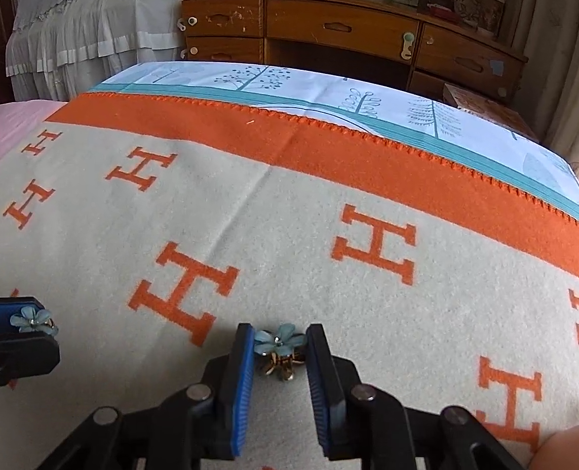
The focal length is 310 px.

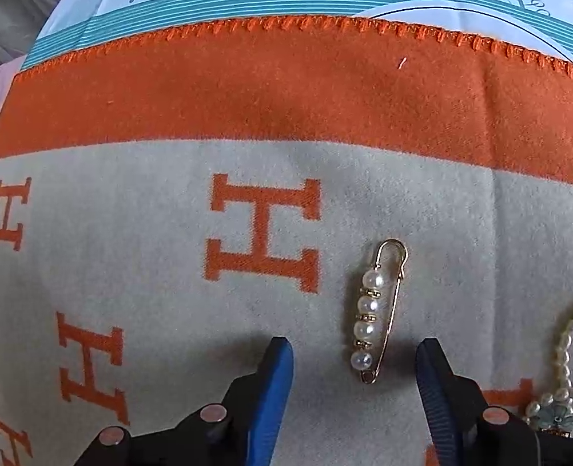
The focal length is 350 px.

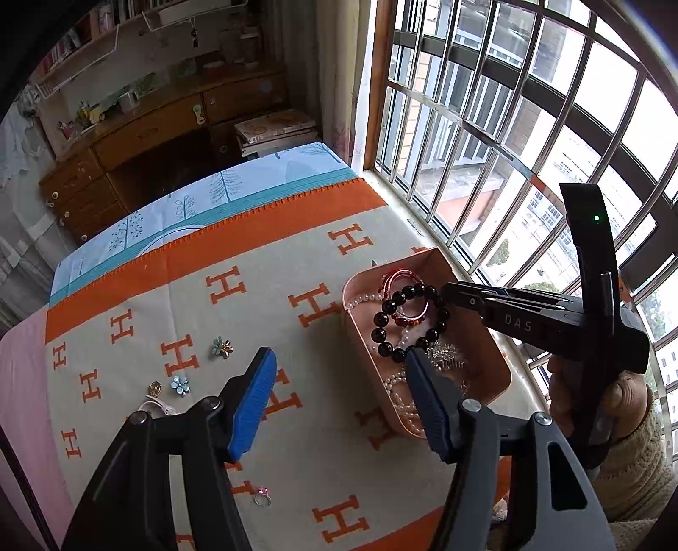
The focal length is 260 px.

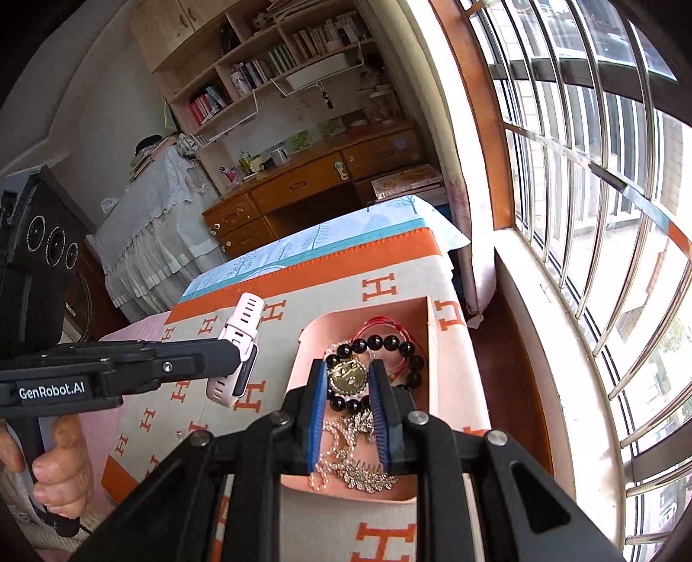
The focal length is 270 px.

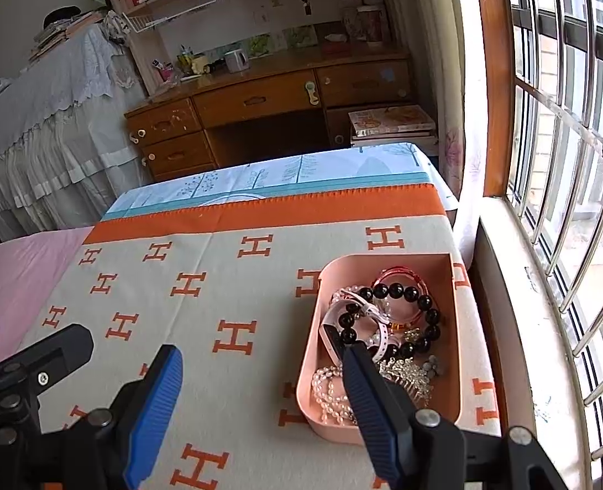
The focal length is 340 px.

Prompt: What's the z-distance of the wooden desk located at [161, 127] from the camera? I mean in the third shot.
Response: 0.687 metres

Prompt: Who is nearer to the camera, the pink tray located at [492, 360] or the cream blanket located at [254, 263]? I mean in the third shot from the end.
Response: The pink tray

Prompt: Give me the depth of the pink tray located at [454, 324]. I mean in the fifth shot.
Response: 0.265 metres

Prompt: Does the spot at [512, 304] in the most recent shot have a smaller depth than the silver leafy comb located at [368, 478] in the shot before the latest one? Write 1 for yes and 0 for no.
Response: 0

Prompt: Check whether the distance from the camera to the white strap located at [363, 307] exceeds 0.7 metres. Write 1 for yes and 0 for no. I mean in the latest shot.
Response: 0

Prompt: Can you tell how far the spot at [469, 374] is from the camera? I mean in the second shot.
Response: 0.100 metres

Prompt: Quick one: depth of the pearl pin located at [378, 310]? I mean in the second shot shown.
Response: 0.108 metres

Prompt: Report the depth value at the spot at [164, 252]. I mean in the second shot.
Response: 0.127 metres

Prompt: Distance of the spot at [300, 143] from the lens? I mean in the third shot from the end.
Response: 0.781 metres

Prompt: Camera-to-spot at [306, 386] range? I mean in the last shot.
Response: 0.265 metres

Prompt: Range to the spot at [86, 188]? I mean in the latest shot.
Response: 1.398 metres

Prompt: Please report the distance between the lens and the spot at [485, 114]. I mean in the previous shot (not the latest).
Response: 0.582 metres

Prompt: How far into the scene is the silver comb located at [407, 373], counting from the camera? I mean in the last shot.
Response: 0.263 metres

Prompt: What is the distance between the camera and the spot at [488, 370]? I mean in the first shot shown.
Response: 0.117 metres

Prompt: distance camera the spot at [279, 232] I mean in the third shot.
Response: 0.349 metres

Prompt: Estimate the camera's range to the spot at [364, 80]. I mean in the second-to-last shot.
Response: 1.091 metres

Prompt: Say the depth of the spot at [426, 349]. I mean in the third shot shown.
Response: 0.255 metres

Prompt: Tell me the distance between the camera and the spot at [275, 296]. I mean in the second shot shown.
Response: 0.117 metres

